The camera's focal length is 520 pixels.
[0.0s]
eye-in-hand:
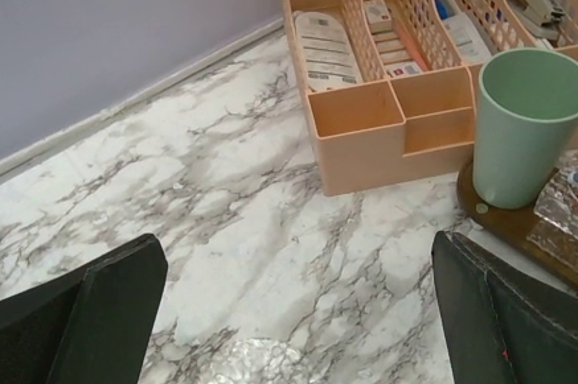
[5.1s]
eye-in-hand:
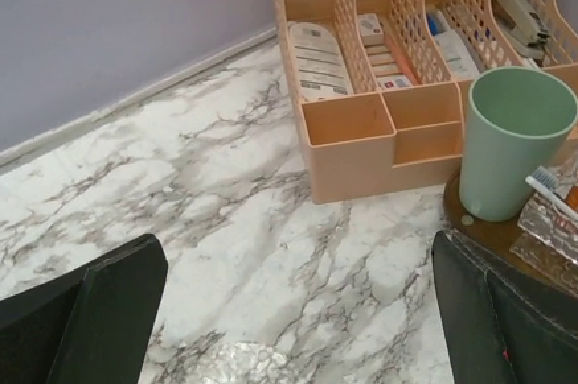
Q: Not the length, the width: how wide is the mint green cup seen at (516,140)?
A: Around 7.5 centimetres
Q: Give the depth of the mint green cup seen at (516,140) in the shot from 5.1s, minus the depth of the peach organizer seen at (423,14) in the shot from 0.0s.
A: -22.7 centimetres
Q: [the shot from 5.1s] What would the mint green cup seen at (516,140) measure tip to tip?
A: Around 13.7 centimetres
